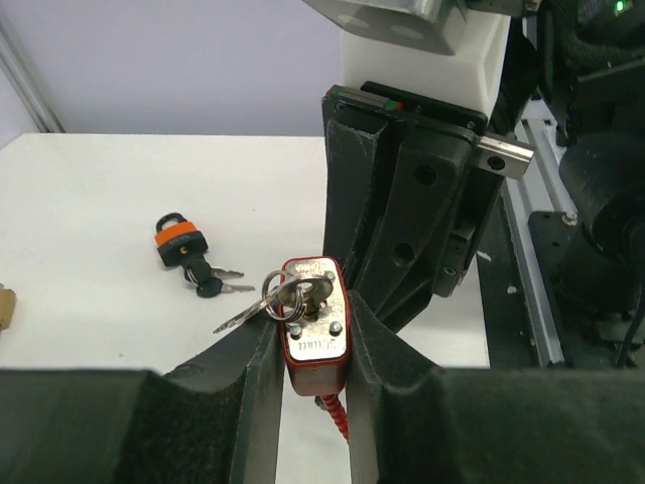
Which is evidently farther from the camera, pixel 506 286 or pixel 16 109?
pixel 16 109

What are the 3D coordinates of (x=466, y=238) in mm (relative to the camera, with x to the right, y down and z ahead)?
(59, -4, 165)

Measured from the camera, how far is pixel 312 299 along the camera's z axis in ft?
0.351

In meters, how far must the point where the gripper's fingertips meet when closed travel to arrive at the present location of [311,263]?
0.036

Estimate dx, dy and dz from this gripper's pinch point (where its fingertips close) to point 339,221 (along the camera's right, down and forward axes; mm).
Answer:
(9, -29, 8)

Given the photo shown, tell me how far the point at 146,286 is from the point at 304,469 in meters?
0.228

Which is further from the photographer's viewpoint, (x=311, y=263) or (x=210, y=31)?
(x=210, y=31)

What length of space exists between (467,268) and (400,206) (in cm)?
6.2

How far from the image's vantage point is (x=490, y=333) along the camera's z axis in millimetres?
328

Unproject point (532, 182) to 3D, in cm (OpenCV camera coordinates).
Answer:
(23.5, -7.4, 44.1)

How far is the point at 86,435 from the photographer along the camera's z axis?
0.031 m

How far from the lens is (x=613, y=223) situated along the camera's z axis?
0.776 ft

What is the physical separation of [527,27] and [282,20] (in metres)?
0.398

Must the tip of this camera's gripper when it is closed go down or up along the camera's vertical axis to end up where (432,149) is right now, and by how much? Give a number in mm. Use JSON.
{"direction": "up", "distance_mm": 50}

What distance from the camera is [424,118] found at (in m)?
0.133

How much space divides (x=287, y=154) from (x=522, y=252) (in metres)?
0.312

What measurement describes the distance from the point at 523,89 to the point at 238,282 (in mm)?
276

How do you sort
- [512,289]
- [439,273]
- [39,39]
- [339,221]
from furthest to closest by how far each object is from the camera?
1. [39,39]
2. [512,289]
3. [439,273]
4. [339,221]

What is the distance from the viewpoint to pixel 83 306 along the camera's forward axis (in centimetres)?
36.4

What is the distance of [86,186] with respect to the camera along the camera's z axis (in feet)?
1.683

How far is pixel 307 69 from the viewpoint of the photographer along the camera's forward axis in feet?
1.802

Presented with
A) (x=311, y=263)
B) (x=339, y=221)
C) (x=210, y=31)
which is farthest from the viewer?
(x=210, y=31)

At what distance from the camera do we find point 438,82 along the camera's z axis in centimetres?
13.2

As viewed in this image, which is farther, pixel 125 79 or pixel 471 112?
pixel 125 79

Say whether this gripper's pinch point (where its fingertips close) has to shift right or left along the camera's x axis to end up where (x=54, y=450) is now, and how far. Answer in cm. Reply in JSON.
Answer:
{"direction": "left", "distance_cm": 1.7}

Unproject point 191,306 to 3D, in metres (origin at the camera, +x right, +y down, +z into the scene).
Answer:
(-0.120, 0.053, 0.355)

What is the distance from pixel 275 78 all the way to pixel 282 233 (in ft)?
0.905
